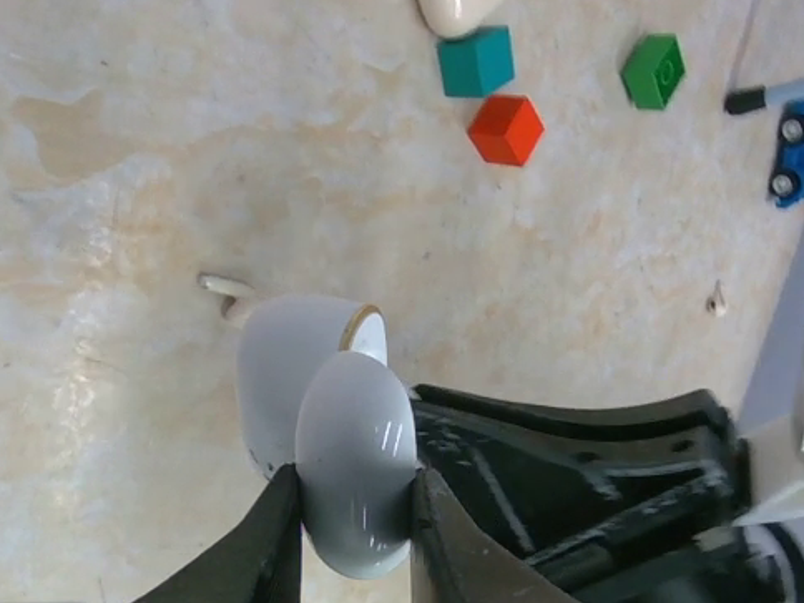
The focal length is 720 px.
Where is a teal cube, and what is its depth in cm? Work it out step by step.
Pixel: (479, 60)
Opposite edges: (440, 71), (512, 57)
Span in the image = √((512 − 440)² + (71 − 57)²) = 73 px
Actual span ≈ 3.4 cm
Depth = focal length × actual span / span in the image = 720 × 3.4 / 73 = 33.5 cm
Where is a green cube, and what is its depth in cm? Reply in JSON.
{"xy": [655, 70], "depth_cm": 43.5}
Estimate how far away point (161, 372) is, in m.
0.295
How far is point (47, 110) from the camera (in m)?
0.235
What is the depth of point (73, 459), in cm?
28.0
